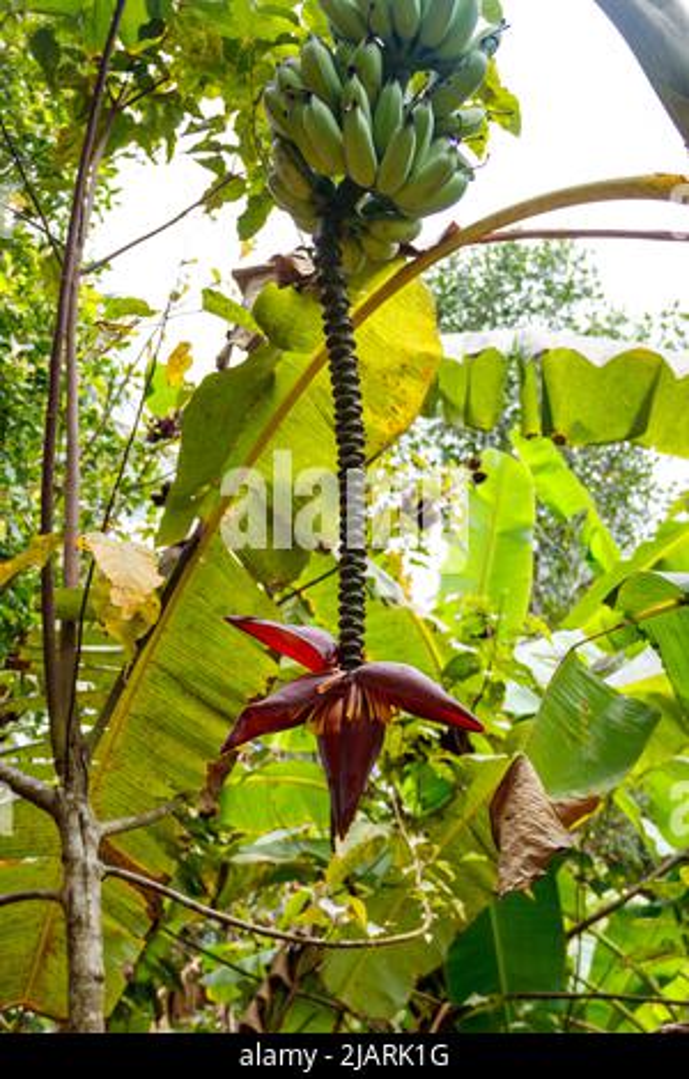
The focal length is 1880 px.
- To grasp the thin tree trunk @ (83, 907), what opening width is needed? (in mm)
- About 49 mm across.
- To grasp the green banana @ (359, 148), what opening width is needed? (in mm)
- About 36 mm across.
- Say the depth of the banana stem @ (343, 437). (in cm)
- Its depth is about 208.6 cm.
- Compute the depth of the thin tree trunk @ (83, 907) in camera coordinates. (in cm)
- Close to 248.1 cm.
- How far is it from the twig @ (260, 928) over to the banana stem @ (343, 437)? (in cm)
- About 82.5 cm.
